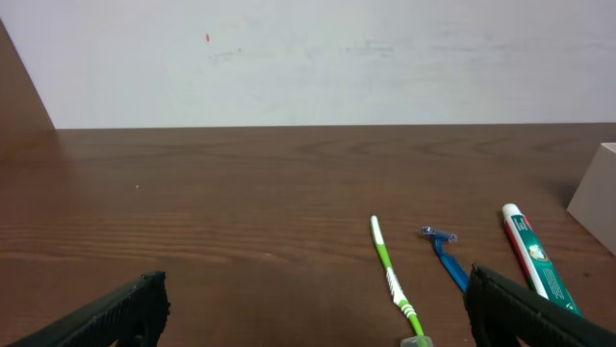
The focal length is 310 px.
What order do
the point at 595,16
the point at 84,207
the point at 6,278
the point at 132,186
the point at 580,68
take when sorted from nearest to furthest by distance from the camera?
the point at 6,278
the point at 84,207
the point at 132,186
the point at 595,16
the point at 580,68

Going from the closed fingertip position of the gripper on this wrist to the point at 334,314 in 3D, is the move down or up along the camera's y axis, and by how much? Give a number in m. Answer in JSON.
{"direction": "down", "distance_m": 0.087}

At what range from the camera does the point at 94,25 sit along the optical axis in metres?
0.527

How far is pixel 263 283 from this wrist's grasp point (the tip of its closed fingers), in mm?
219

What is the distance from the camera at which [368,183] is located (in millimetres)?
440

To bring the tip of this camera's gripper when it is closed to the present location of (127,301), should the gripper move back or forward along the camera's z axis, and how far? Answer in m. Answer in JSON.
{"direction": "back", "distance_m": 0.020}

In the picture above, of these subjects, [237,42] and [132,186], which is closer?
[132,186]

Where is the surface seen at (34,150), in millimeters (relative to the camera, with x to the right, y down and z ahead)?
(-505, -43, 565)

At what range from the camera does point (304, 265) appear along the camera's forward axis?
0.317m

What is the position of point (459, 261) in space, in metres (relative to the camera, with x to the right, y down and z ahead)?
(0.151, 0.088, 0.315)

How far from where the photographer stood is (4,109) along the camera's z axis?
1.786 ft

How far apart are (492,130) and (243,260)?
513 mm

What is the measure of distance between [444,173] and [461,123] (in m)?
0.201

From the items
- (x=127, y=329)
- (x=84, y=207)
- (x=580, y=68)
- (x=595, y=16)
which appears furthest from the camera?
(x=580, y=68)

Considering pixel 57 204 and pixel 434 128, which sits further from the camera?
pixel 434 128

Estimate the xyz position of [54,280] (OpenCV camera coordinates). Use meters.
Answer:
(-0.256, 0.106, 0.309)

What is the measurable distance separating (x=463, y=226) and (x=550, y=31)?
1.331 ft

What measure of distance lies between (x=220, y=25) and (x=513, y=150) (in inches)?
20.88

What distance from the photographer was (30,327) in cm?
26.6

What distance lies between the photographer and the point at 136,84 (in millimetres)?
581

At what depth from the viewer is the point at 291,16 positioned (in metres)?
0.513

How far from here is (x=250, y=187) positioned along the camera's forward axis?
1.451 feet

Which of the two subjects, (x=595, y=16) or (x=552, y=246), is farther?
(x=595, y=16)

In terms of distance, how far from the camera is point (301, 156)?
51.3 cm

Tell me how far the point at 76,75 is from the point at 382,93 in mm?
570

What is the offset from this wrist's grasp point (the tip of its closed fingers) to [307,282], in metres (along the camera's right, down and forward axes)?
(-0.002, 0.070, 0.202)

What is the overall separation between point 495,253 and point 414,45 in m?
0.368
